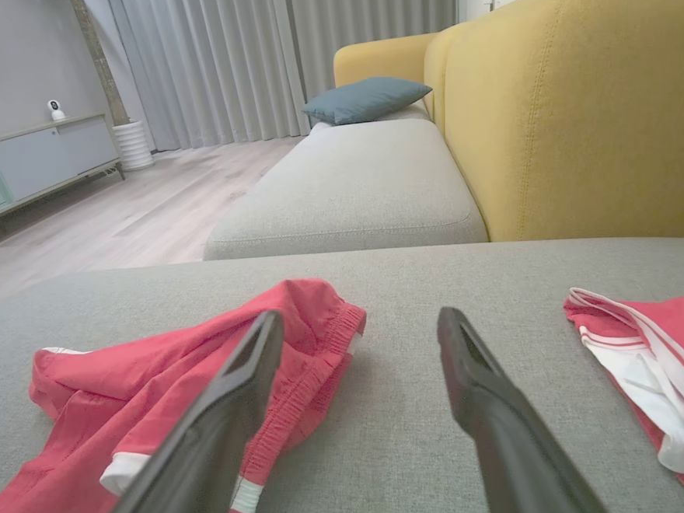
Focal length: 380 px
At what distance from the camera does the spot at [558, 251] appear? 0.464 metres
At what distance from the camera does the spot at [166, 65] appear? 3.797 metres
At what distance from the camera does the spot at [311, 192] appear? 0.834 metres
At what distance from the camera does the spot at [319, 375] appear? 0.247 metres
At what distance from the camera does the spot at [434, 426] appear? 0.256 metres
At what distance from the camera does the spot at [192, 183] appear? 2.670 metres
